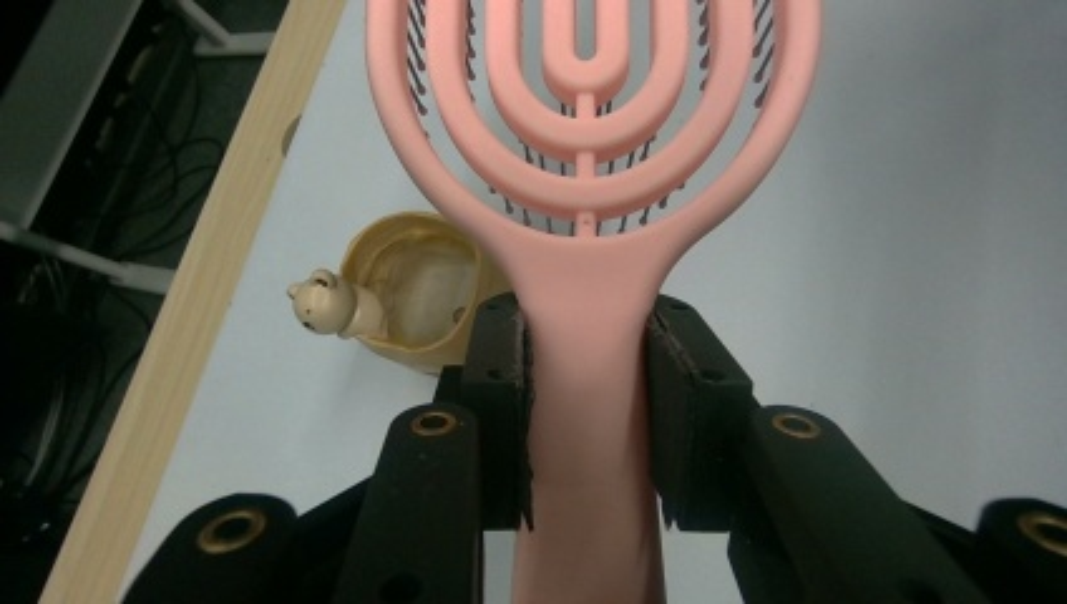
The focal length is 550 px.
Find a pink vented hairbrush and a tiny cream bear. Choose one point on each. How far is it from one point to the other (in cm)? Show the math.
Pink vented hairbrush: pixel (620, 132), depth ≈ 7.9 cm
Tiny cream bear: pixel (335, 305), depth ≈ 22.9 cm
Difference across the image ≈ 9.9 cm
Depth difference = 22.9 − 7.9 = 15.0 cm
Total distance = √(difference across the image² + depth difference²) = √(9.9² + 15.0²) = 18.0 cm
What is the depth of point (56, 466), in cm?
136.7
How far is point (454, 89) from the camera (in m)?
0.082
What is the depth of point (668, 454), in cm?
7.3
